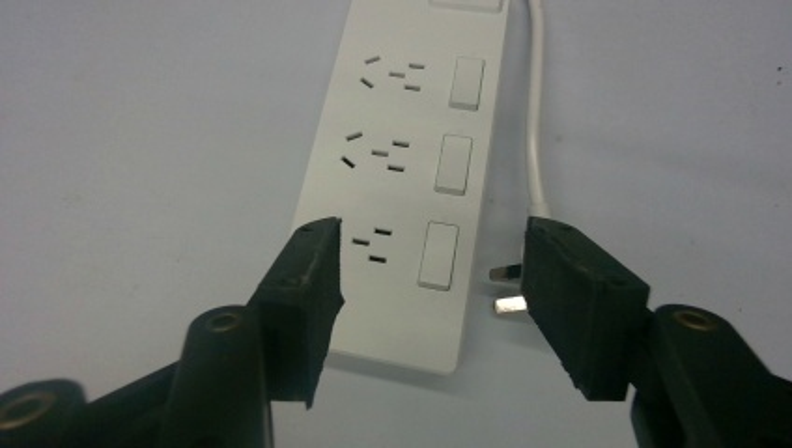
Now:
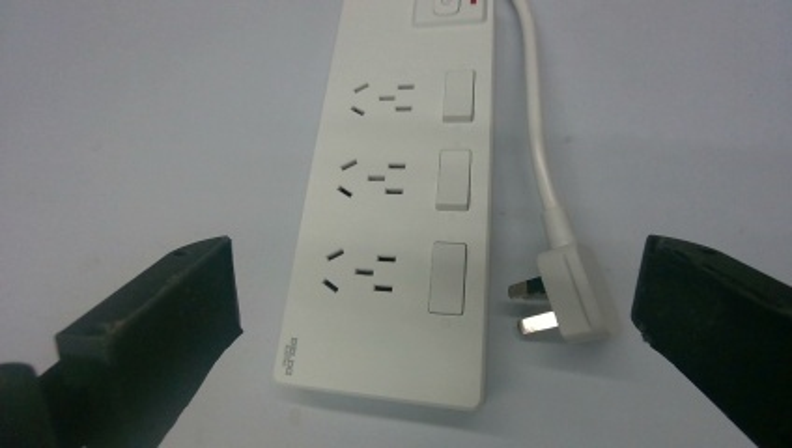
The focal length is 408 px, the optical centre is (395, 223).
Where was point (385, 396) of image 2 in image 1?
[371, 357]
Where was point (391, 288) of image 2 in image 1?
[385, 259]
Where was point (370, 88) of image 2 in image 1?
[381, 62]
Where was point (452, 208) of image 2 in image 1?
[450, 191]
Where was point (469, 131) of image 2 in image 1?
[473, 119]
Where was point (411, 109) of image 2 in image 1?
[420, 89]
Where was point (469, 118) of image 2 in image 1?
[474, 106]
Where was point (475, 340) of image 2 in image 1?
[457, 315]
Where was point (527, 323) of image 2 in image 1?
[501, 304]
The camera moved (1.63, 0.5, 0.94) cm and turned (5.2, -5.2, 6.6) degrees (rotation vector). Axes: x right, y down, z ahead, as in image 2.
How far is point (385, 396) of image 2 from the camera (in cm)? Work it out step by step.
Same point in image 1: (371, 357)
Lens distortion: small
Corrected for the turn = (371, 357) rotated by (-5.2, 5.2, -6.6) degrees = (426, 399)
Parallax in x = 426 − 385 = 41 px
Pixels from centre = 426 − 395 = 31 px
Depth = (focal length × move right − pixels from centre × move ahead) / parallax = (408 × 1.63 − 31 × 0.94) / 41 = (665.04 − 29.14) / 41 = 635.9 / 41 = 15.5 cm
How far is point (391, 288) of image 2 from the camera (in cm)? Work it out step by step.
Same point in image 1: (385, 259)
Lens distortion: small
Corrected for the turn = (385, 259) rotated by (-5.2, 5.2, -6.6) degrees = (429, 296)
Parallax in x = 429 − 391 = 38 px
Pixels from centre = 429 − 395 = 34 px
Depth = (focal length × move right − pixels from centre × move ahead) / parallax = (408 × 1.63 − 34 × 0.94) / 38 = (665.04 − 31.96) / 38 = 633.08 / 38 = 16.7 cm
